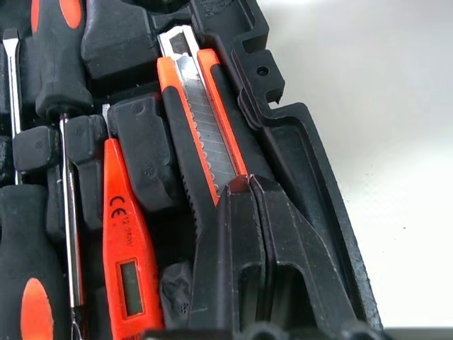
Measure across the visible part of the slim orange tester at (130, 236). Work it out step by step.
Actual span ≈ 1.6 cm
Endpoints: (103, 240), (149, 235)
Span in the image = √((149 − 103)² + (240 − 235)²) = 46 px
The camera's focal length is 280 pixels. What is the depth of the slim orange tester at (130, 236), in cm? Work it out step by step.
Distance = focal length × actual span / span in the image = 280 × 1.6 / 46 = 9.7 cm
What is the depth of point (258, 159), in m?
0.108
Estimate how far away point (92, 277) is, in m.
0.105
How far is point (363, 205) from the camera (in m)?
0.111
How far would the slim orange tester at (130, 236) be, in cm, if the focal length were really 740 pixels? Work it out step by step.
Distance = focal length × actual span / span in the image = 740 × 1.6 / 46 = 25.7 cm
